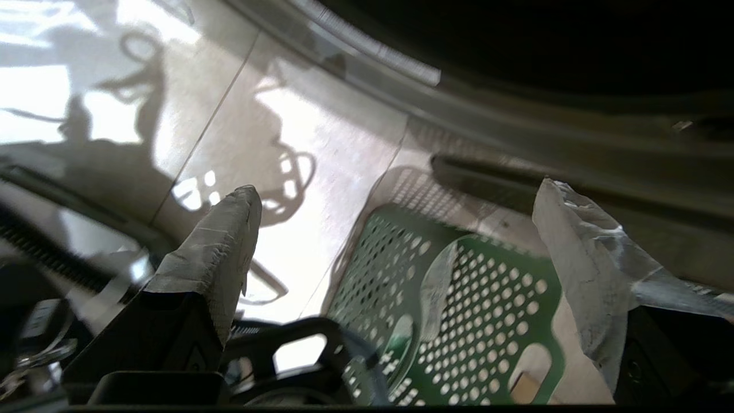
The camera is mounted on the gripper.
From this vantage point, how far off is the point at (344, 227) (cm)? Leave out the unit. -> 78.7
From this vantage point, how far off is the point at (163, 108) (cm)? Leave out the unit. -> 61.6
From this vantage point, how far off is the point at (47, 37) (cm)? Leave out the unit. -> 54.2
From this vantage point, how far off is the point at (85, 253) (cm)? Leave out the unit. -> 40.7
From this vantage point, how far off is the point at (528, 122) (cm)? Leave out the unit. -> 36.3
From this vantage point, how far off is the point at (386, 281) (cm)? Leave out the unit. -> 60.0
